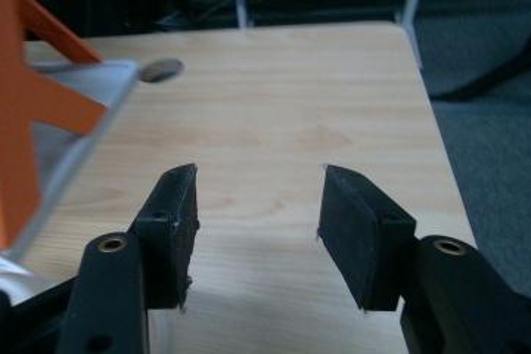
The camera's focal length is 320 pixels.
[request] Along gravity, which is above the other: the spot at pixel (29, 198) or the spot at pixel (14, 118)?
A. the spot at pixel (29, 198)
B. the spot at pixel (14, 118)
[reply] B
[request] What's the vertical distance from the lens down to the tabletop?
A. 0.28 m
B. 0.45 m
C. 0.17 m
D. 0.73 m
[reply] C
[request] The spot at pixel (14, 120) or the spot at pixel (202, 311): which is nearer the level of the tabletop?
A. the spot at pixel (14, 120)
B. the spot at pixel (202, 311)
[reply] B
